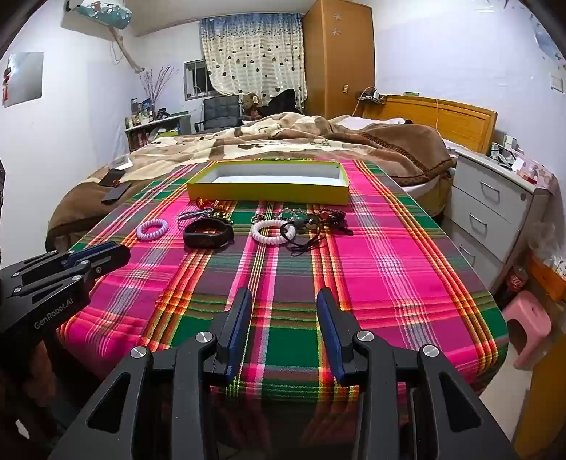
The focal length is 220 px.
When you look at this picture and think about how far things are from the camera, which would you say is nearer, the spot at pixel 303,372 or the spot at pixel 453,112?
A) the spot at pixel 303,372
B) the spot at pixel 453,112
A
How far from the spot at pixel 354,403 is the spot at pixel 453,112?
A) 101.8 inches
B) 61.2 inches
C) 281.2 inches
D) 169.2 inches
B
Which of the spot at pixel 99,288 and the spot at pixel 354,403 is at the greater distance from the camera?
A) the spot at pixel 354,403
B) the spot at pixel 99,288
B
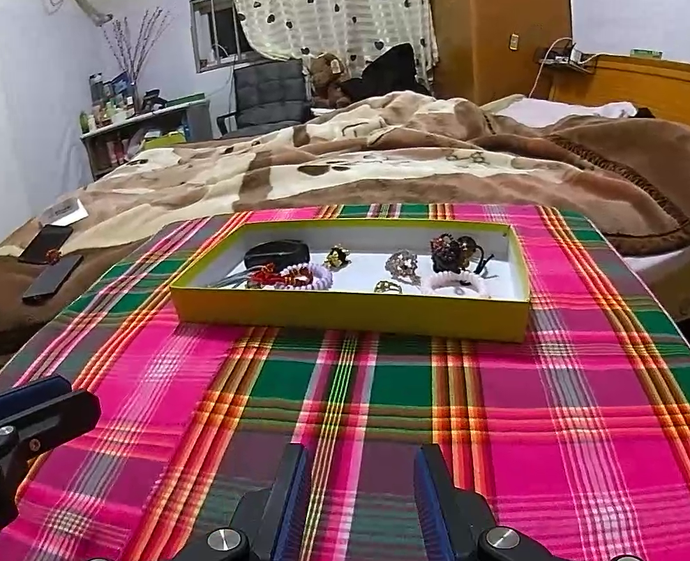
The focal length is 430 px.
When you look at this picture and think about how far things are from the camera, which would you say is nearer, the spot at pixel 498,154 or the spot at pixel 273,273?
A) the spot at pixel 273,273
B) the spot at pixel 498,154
A
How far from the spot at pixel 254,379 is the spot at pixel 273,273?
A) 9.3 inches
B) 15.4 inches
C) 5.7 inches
C
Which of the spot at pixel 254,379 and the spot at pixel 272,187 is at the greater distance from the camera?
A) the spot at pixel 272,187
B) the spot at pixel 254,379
A
